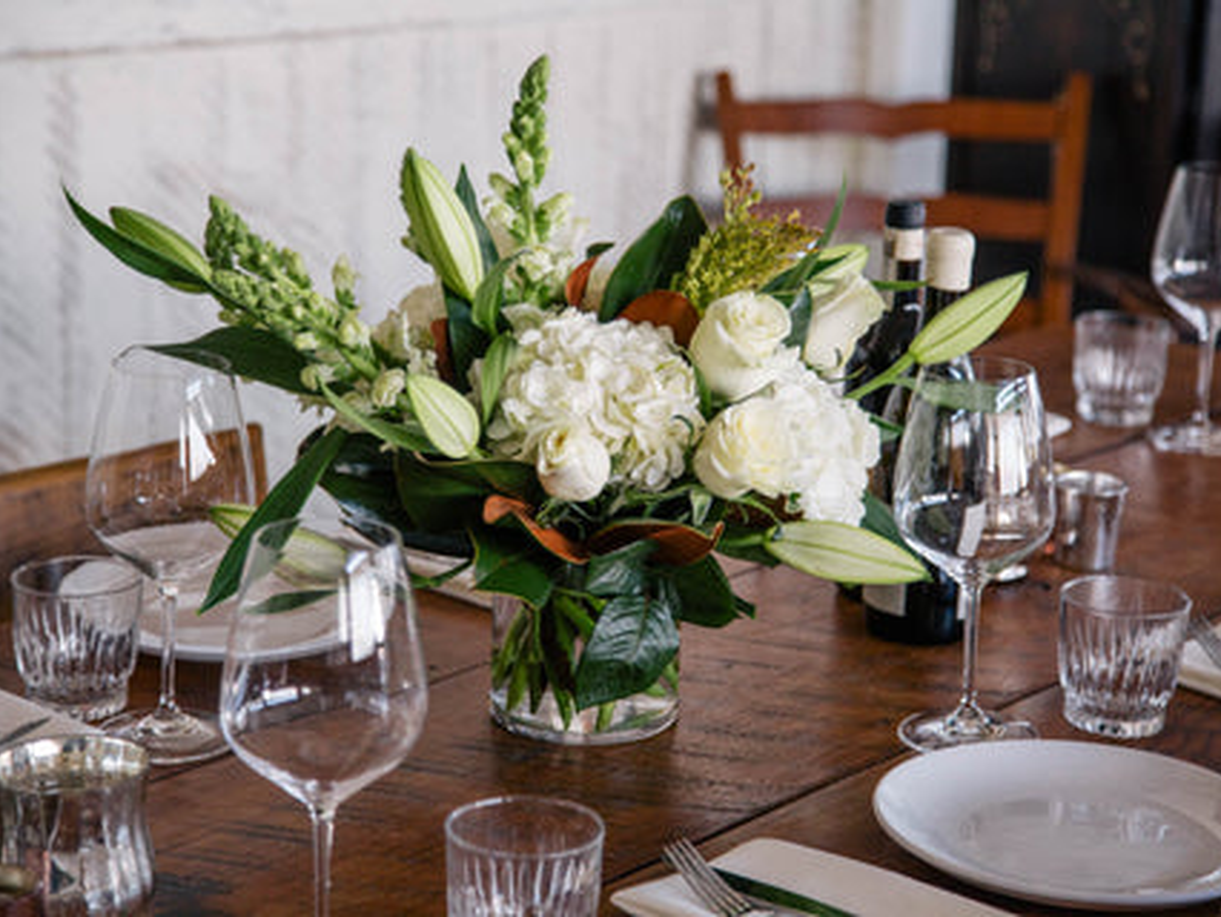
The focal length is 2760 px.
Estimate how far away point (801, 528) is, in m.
1.546
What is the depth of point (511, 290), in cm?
154.6
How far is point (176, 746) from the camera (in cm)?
156.4
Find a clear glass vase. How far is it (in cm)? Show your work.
Pixel: (557, 700)
Opposite edges: (494, 651), (657, 732)
Apparent size = √((657 - 494)² + (732 - 651)²) = 182 px
Actual size ≈ 10.5 cm
Distance = focal length · actual size / apparent size = 2760 · 10.5 / 182 = 159.2 cm
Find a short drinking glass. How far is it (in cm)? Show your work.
Pixel: (75, 631)
Opposite edges: (73, 557), (84, 720)
Apparent size = √((84 - 73)² + (720 - 557)²) = 163 px
Actual size ≈ 9.5 cm
Distance = focal length · actual size / apparent size = 2760 · 9.5 / 163 = 160.9 cm
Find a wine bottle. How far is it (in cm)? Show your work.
Pixel: (938, 591)
Opposite edges: (907, 640), (944, 227)
Apparent size = √((944 - 907)² + (640 - 227)²) = 415 px
Actual size ≈ 26.2 cm
Distance = focal length · actual size / apparent size = 2760 · 26.2 / 415 = 174.2 cm
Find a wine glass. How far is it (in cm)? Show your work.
Pixel: (167, 508)
Opposite edges: (167, 356), (167, 763)
Apparent size = 763 - 356 = 407 px
Actual size ≈ 23.3 cm
Distance = focal length · actual size / apparent size = 2760 · 23.3 / 407 = 158.0 cm
